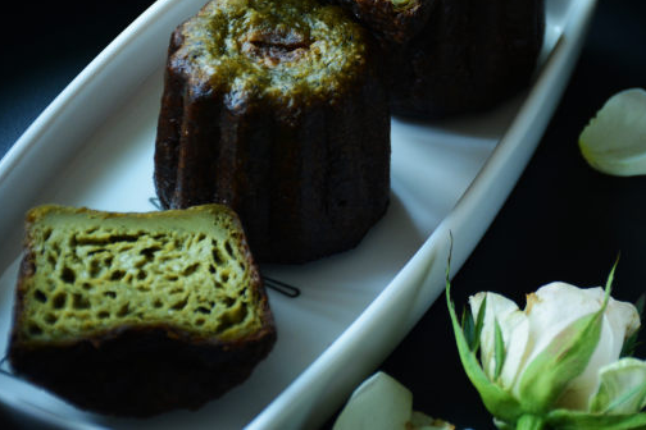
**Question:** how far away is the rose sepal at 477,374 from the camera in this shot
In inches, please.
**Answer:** Approximately 14.3 in

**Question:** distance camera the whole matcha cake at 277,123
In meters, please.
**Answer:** Approximately 0.406 m

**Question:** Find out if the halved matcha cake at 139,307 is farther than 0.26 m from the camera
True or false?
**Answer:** True

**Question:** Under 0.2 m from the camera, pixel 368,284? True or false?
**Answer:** False

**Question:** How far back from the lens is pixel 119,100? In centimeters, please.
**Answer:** Approximately 45.2 cm

